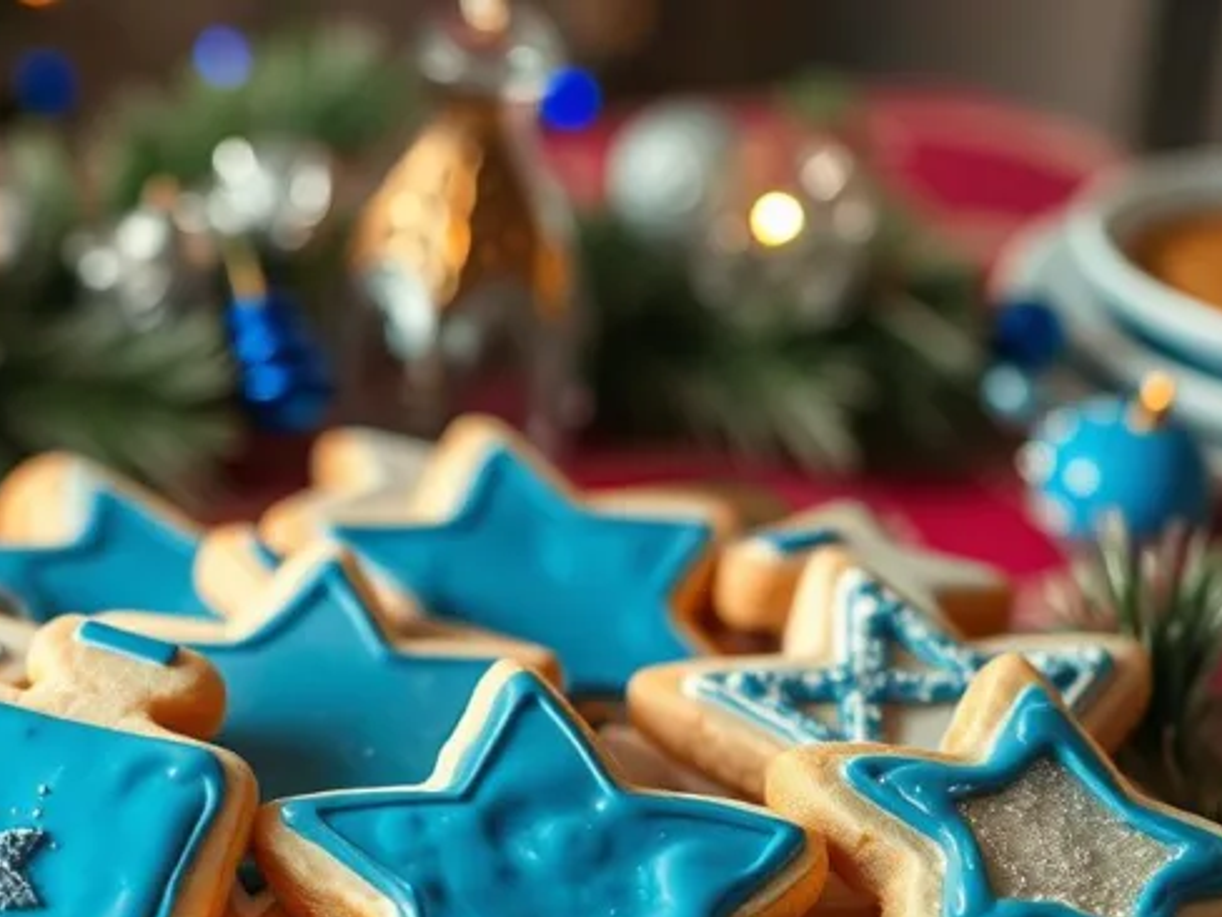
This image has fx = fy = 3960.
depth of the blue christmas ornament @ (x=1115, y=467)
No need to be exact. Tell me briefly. In camera coordinates, the blue christmas ornament @ (x=1115, y=467) has a depth of 0.96 metres.
